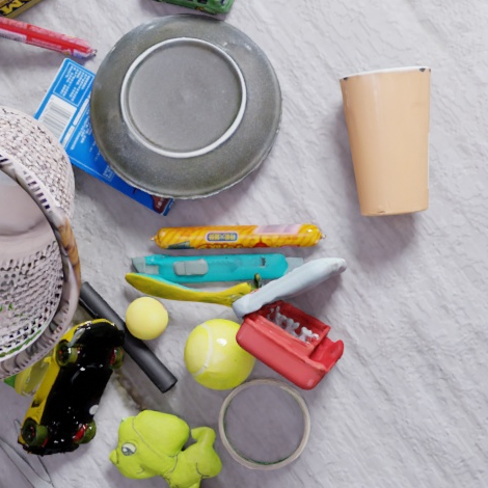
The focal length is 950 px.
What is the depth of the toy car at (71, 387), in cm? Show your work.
Opposite edges: (99, 318), (45, 455)
Physical size across the line of sight ~ 13.9 cm
Apparent size = sqrt((99 - 45)**2 + (455 - 318)**2) = 147 px
Distance from the camera = focal length * physical size / apparent size = 950 * 13.9 / 147 = 89.8 cm
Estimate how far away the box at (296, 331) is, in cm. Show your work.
Opposite edges: (309, 260), (309, 389)
Physical size across the line of sight ~ 10.7 cm
Apparent size = 389 - 260 = 129 px
Distance from the camera = focal length * physical size / apparent size = 950 * 10.7 / 129 = 78.8 cm
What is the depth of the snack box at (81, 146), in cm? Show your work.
Opposite edges: (56, 74), (167, 213)
Physical size across the line of sight ~ 16.8 cm
Apparent size = sqrt((167 - 56)**2 + (213 - 74)**2) = 178 px
Distance from the camera = focal length * physical size / apparent size = 950 * 16.8 / 178 = 89.7 cm
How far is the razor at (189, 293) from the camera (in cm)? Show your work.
Opposite edges: (125, 279), (254, 289)
Physical size across the line of sight ~ 12.1 cm
Apparent size = sqrt((254 - 125)**2 + (289 - 279)**2) = 129 px
Distance from the camera = focal length * physical size / apparent size = 950 * 12.1 / 129 = 89.1 cm
